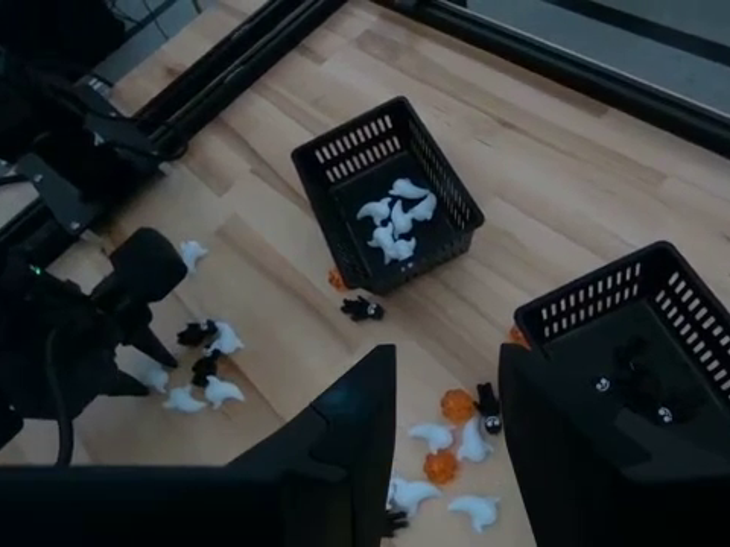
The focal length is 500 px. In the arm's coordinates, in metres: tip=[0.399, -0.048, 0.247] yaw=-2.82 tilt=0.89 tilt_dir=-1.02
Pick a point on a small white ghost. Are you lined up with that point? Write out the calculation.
Small white ghost: pixel (478, 506)
Where the gripper would land, going straight down: (520, 481)
Gap right in the picture ≈ -0.027 m
Gap up in the picture ≈ -0.015 m
Picture right, in the arm's axes = (cos(yaw), sin(yaw)) = (cos(-2.82), sin(-2.82)) = (-0.949, -0.316)
Picture up, in the arm's axes = (-sin(yaw), cos(yaw)) = (0.316, -0.949)
Move = gap right × picture right + gap up × picture up = -0.027 × (-0.949, -0.316) + (-0.015) × (0.316, -0.949) = (0.021, 0.023) m
Target = tip + move = (0.399, -0.048) + (0.021, 0.023) = (0.420, -0.025) m
Length of the move = √(0.021² + 0.023²) = 0.031 m
Lined up (within 0.02 m)? 0.031 ≥ 0.02, so no
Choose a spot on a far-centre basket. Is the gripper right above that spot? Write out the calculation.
Far-centre basket: pixel (379, 149)
Where the gripper would land, going straight down: (520, 481)
Gap right in the picture ≈ -0.096 m
Gap up in the picture ≈ 0.286 m
Picture right, in the arm's axes = (cos(yaw), sin(yaw)) = (cos(-2.82), sin(-2.82)) = (-0.949, -0.316)
Picture up, in the arm's axes = (-sin(yaw), cos(yaw)) = (0.316, -0.949)
Move = gap right × picture right + gap up × picture up = -0.096 × (-0.949, -0.316) + 0.286 × (0.316, -0.949) = (0.181, -0.241) m
Target = tip + move = (0.399, -0.048) + (0.181, -0.241) = (0.580, -0.289) m
Length of the move = √(0.181² + (-0.241)²) = 0.301 m
Lined up (within 0.02 m)? 0.301 ≥ 0.02, so no
